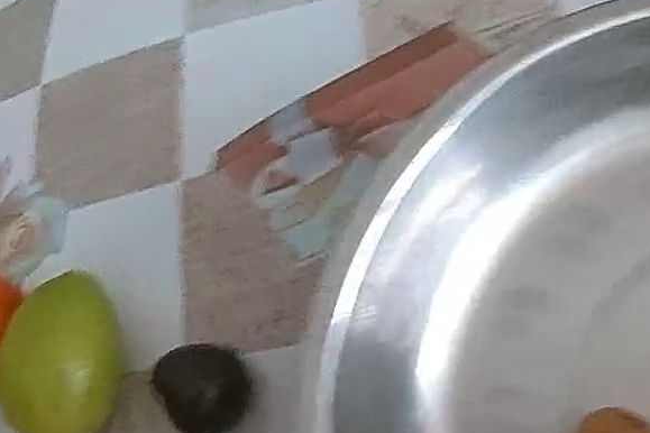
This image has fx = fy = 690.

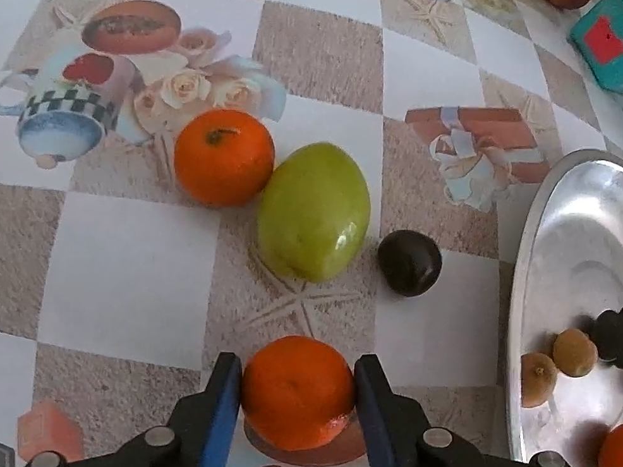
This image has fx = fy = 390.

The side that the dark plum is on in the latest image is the right.
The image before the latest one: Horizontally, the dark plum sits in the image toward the left.
